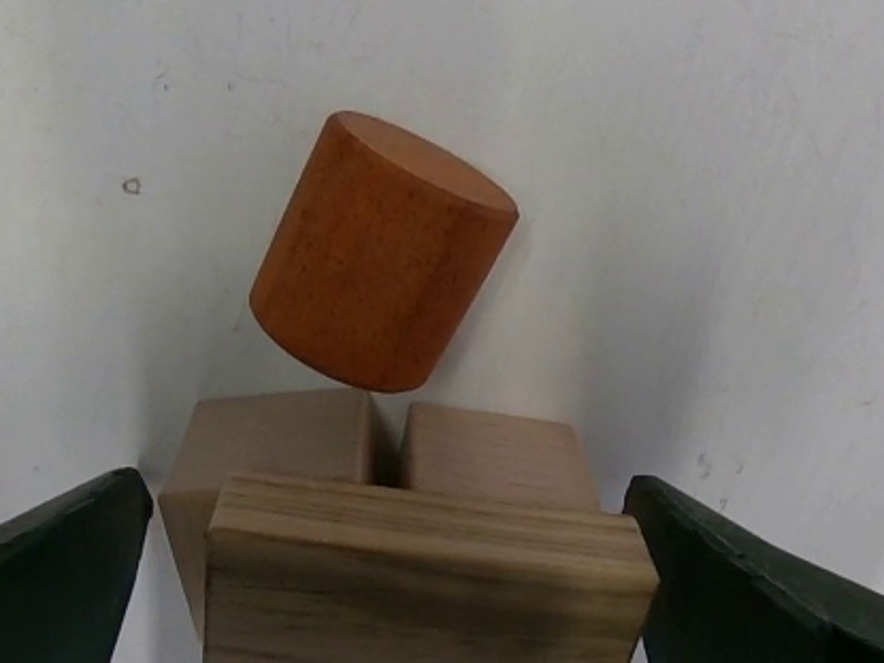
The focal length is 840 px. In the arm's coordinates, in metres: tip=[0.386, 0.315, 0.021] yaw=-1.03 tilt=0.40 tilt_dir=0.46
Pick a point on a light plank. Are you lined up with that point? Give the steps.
Light plank: pixel (427, 606)
Spot straight below the gripper: (381, 489)
Error right in the picture ≈ 0.007 m
Error up in the picture ≈ 0.008 m (measured in the arm's xy plane; from this camera angle, the point appears below the landing spot)
Picture right, in the arm's axes = (cos(yaw), sin(yaw)) = (cos(-1.03), sin(-1.03)) = (0.515, -0.857)
Picture up, in the arm's axes = (-sin(yaw), cos(yaw)) = (0.857, 0.515)
Move = error right · picture right + error up · picture up = 0.007 · (0.515, -0.857) + 0.008 · (0.857, 0.515) = (0.010, -0.002) m
Target = tip + move = (0.386, 0.315) + (0.010, -0.002) = (0.396, 0.313) m
Distance to move = √(0.010² + (-0.002)²) = 0.010 m
Lined up (within 0.02 m)? 0.010 < 0.02, so yes
